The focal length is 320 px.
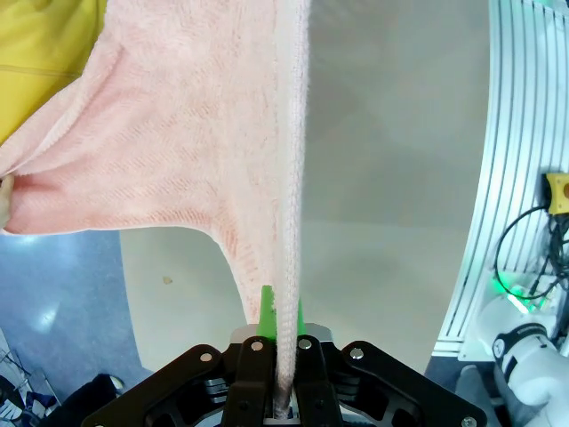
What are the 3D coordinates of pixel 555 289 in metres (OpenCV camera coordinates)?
(0.588, 0.153, 0.510)

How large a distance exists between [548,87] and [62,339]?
9.977 feet

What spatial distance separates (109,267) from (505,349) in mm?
1882

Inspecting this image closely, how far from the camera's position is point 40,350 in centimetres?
215.1

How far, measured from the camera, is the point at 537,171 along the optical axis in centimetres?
51.7

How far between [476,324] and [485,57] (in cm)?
55.6

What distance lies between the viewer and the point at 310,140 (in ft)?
1.48

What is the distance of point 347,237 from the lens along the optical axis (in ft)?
1.58

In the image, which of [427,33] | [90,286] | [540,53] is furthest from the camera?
[90,286]

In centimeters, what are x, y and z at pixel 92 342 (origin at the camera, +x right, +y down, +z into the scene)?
(-138.9, 89.1, 193.0)

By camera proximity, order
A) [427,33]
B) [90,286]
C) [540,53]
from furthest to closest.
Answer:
[90,286]
[540,53]
[427,33]

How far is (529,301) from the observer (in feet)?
1.75

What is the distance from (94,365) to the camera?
2007 mm

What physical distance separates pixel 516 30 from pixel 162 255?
826mm

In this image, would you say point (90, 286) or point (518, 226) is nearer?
point (518, 226)

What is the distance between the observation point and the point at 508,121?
50.5cm

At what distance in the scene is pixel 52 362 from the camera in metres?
2.16

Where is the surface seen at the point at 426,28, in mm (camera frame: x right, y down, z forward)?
(203, -271, 375)

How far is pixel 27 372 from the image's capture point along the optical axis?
7.760 ft

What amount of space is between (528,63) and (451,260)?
44.2cm

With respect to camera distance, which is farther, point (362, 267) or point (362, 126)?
point (362, 267)

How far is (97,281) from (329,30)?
6.322ft

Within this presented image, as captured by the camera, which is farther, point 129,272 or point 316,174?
point 129,272
